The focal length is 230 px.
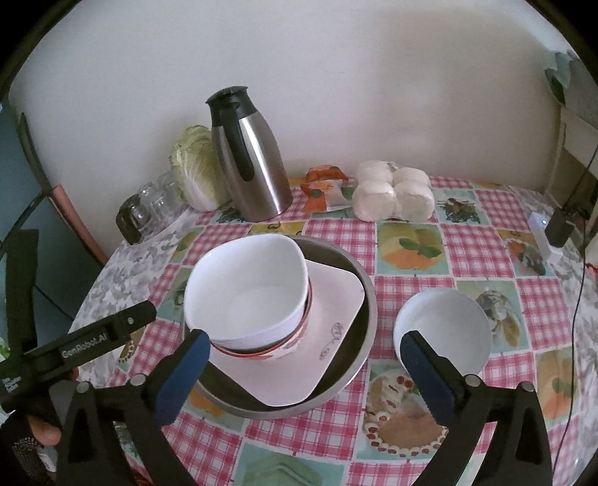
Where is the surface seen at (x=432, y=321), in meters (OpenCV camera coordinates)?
(0.149, 0.067, 0.229)

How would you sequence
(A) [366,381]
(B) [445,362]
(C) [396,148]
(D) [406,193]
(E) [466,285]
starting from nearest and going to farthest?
(B) [445,362] → (A) [366,381] → (E) [466,285] → (D) [406,193] → (C) [396,148]

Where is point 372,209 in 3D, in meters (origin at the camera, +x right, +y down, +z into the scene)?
(0.118, -0.092, 0.370)

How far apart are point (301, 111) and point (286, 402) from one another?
554 mm

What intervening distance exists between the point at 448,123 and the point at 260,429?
2.183ft

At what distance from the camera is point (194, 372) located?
8.7cm

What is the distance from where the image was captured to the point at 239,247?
8.99 inches

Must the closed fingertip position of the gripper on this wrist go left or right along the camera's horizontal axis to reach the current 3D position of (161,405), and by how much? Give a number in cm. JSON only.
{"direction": "left", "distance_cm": 5.2}

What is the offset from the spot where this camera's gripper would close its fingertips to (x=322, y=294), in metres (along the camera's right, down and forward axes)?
(0.022, 0.000, 0.137)

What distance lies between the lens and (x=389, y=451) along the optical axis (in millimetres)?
168

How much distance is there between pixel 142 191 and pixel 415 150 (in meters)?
0.785

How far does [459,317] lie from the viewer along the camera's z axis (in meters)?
0.210

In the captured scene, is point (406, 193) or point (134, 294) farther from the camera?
point (134, 294)

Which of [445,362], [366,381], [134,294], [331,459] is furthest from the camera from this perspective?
[134,294]

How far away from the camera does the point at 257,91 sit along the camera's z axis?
1.404 ft

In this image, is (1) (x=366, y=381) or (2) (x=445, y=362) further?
(1) (x=366, y=381)

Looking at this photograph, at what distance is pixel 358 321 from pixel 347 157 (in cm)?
43.9

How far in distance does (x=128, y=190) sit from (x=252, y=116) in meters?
0.778

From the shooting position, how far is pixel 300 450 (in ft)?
0.616

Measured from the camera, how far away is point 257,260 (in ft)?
0.784

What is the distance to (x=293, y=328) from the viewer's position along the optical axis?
17.7cm

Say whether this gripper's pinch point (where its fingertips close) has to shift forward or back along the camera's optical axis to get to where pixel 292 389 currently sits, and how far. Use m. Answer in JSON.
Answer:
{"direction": "forward", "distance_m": 0.058}

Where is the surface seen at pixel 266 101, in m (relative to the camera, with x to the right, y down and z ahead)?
(-0.088, -0.387, 0.447)

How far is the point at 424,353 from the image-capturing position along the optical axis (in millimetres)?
81

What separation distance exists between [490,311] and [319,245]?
26.4 centimetres

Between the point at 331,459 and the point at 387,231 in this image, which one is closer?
the point at 331,459

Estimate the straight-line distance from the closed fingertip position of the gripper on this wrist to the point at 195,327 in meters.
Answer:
0.093
